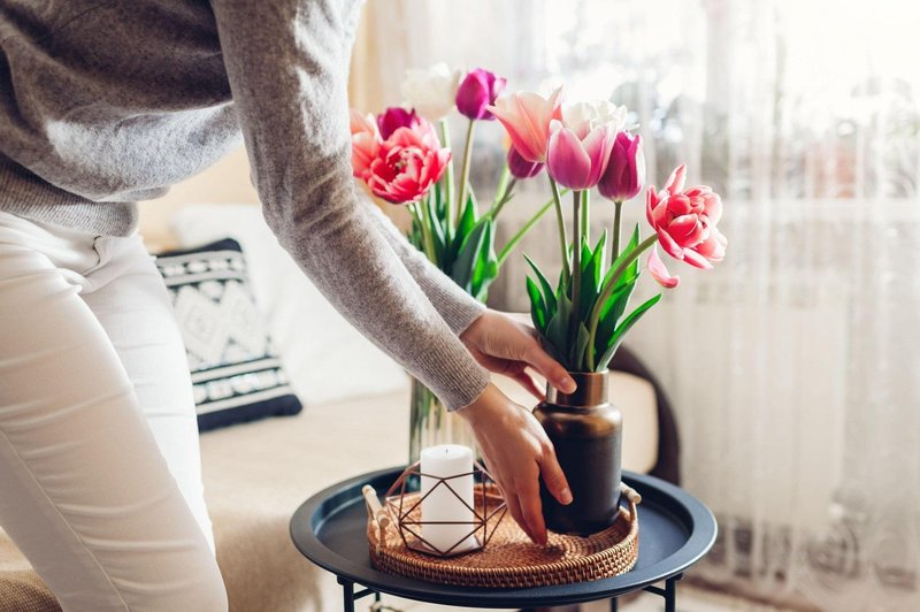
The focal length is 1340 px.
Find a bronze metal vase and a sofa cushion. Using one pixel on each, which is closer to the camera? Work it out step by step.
Bronze metal vase: pixel (583, 453), depth ≈ 148.8 cm
Sofa cushion: pixel (294, 310), depth ≈ 268.3 cm
Comparison: 148.8 < 268.3
Closer: bronze metal vase
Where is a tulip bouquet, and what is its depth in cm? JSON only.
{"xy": [441, 199], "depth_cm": 178.5}
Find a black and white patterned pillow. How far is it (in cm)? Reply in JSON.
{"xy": [225, 337], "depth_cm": 236.2}
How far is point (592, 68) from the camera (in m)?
2.660
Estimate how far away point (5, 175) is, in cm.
138.7
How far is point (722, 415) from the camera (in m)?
2.549
